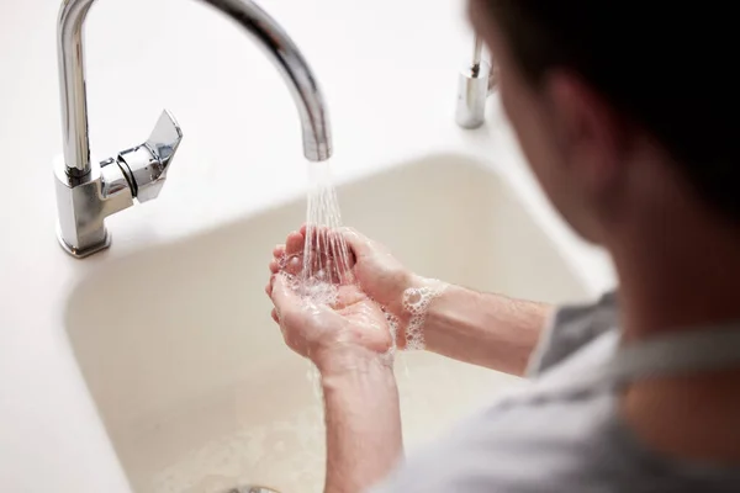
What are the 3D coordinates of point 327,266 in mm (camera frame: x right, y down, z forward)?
(-38, 18, 877)

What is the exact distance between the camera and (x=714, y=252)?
1.20ft

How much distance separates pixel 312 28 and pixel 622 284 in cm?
73

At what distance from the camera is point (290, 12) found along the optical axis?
3.58 feet

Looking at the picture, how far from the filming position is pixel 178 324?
943mm

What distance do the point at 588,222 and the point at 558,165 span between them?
1.1 inches

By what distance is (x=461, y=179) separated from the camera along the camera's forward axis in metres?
1.00

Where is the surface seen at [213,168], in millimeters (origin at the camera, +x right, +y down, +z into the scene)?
(-150, -75, 944)

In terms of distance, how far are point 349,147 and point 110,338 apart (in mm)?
293

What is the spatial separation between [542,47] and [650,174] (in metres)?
0.06

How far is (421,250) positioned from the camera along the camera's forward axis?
3.43 feet

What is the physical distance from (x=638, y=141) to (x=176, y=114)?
70 centimetres

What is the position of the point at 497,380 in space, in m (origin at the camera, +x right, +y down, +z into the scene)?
(0.14, 0.14, 1.05)

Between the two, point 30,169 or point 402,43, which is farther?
point 402,43

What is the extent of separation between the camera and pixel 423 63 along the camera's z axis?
1.06 m

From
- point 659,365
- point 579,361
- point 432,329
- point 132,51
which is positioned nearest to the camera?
point 659,365

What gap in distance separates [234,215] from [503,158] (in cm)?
27

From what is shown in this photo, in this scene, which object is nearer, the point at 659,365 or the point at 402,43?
the point at 659,365

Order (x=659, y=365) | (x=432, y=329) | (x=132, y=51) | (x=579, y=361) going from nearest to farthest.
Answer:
(x=659, y=365)
(x=579, y=361)
(x=432, y=329)
(x=132, y=51)

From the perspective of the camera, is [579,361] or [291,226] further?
[291,226]

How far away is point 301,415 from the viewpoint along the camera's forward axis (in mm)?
1035

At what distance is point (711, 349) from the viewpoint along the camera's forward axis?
388 mm

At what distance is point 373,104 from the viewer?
1.01m
